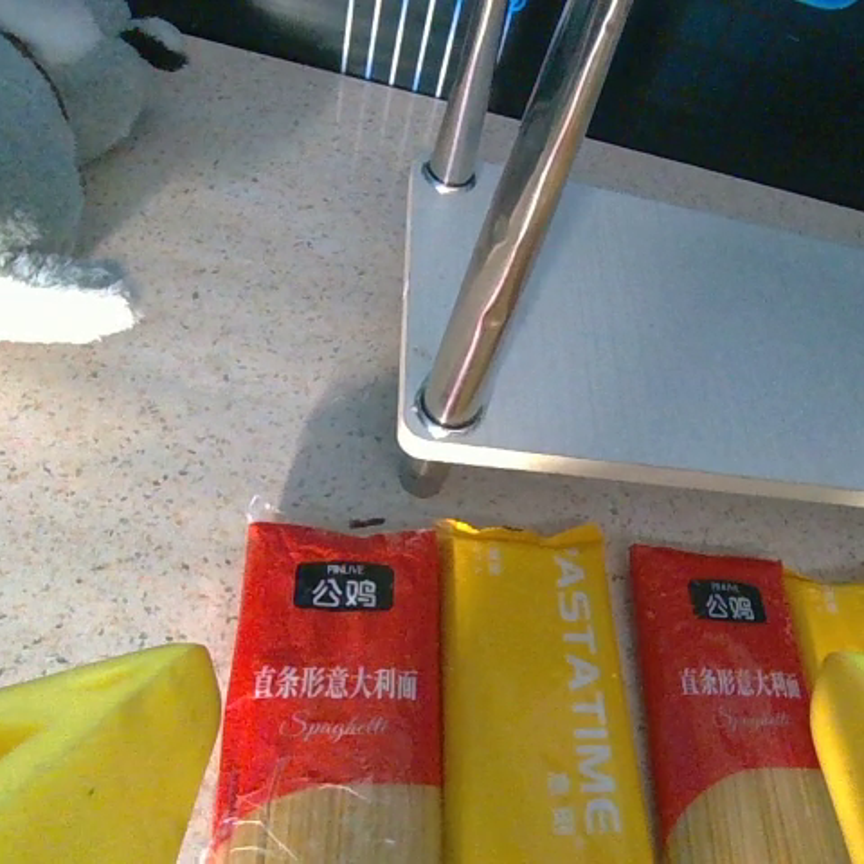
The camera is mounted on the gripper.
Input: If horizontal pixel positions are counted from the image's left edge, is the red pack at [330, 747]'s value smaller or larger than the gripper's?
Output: Smaller
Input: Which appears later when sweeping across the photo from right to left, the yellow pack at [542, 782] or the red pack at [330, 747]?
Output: The red pack
